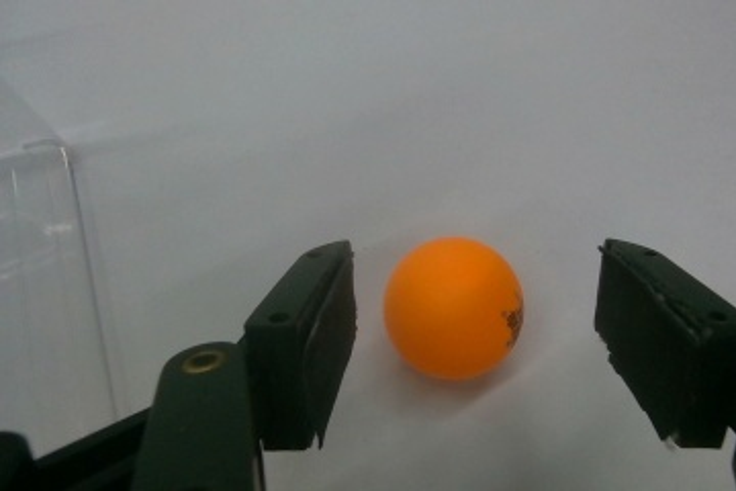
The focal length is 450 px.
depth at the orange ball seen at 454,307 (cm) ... 11.3
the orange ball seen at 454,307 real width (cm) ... 3.7
